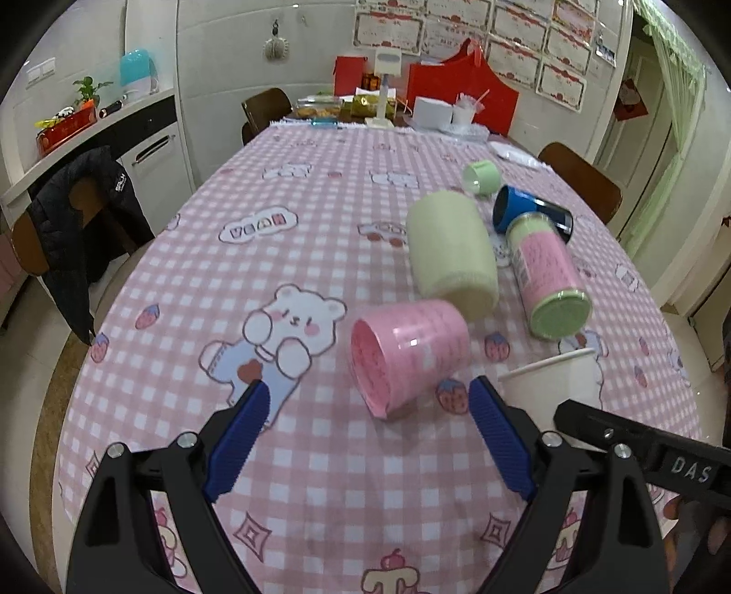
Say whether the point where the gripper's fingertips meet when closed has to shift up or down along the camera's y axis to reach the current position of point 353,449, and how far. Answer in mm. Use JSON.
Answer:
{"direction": "down", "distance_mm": 59}

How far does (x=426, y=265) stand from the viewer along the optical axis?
0.703 ft

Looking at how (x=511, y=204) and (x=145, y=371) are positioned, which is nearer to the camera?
(x=145, y=371)

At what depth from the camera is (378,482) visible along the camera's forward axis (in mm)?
154

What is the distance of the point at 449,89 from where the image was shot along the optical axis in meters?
0.759

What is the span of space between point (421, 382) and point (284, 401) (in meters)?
0.095

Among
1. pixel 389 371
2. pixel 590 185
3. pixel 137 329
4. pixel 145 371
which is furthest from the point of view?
pixel 590 185

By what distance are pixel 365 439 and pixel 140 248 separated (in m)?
0.993

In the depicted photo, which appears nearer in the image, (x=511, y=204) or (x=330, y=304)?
(x=330, y=304)

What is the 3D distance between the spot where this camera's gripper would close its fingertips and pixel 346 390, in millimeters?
70

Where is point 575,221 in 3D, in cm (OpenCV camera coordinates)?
(42.2, -17.3, 44.0)

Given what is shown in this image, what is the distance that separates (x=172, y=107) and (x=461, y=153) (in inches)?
51.60

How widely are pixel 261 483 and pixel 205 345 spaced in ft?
0.389

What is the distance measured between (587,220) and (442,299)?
21.05 inches

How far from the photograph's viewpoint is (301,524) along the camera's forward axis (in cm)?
13.0

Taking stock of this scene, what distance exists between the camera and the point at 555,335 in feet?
0.753

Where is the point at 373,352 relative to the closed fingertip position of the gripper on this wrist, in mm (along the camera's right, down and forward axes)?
(4, -4, 55)

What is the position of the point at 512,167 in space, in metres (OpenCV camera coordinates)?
(0.360, -0.345, 0.574)

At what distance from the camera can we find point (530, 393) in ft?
0.455

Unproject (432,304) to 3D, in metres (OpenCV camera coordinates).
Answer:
(0.043, -0.001, 0.183)

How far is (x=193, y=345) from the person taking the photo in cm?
19.9

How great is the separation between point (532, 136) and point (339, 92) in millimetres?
918

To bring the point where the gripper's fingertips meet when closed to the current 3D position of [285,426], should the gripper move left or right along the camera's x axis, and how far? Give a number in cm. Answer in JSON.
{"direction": "left", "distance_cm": 5.5}

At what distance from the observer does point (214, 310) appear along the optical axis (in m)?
0.224

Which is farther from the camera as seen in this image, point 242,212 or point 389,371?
point 242,212

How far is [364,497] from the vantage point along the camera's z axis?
0.482 ft

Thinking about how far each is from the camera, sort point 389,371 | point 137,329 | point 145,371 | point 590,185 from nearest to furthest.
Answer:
1. point 389,371
2. point 145,371
3. point 137,329
4. point 590,185
